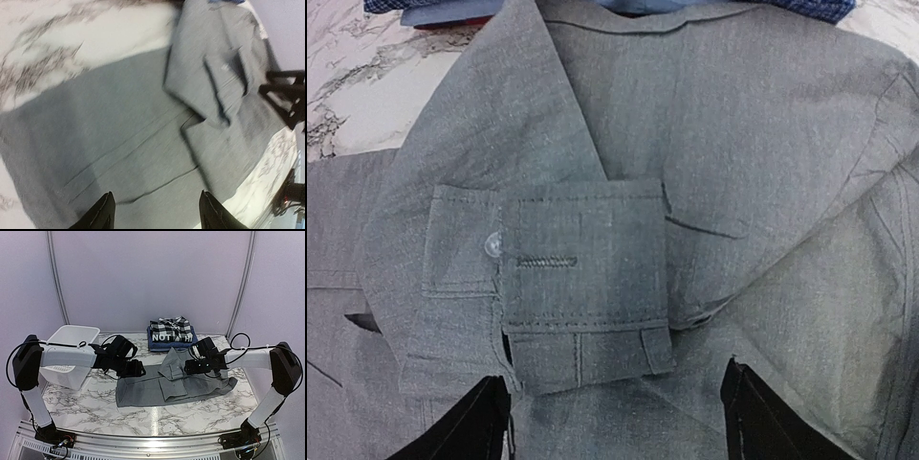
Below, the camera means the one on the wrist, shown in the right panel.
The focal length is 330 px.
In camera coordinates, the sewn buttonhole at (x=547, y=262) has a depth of 11.6 cm.
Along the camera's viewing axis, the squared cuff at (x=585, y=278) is 11.7 cm out.
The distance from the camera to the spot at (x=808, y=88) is 14.0 cm.
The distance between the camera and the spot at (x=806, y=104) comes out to 14.0 cm.
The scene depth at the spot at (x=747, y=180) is 13.9 cm.
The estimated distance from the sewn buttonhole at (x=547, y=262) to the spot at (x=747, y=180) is 9.5 cm.
